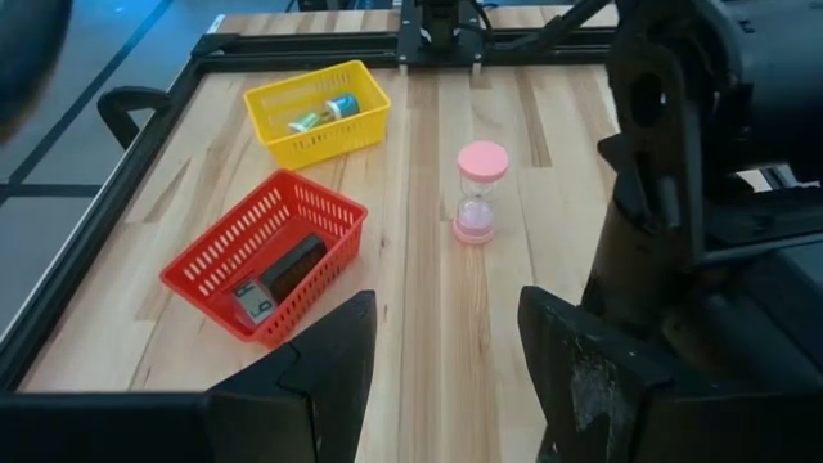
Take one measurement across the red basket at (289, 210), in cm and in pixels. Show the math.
Actual size ≈ 11.5 cm
Opposite edges: (227, 214), (320, 293)
Size in pixels = sqrt((320 - 227)^2 + (293 - 214)^2) = 122 px
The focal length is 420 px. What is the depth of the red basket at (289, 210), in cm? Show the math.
Distance from the camera = focal length * actual size / size in pixels = 420 * 11.5 / 122 = 39.6 cm
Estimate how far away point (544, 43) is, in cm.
59.4
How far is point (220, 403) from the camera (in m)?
0.036
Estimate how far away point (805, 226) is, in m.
0.124
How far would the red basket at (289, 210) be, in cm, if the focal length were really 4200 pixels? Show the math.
Distance from the camera = focal length * actual size / size in pixels = 4200 * 11.5 / 122 = 395.9 cm
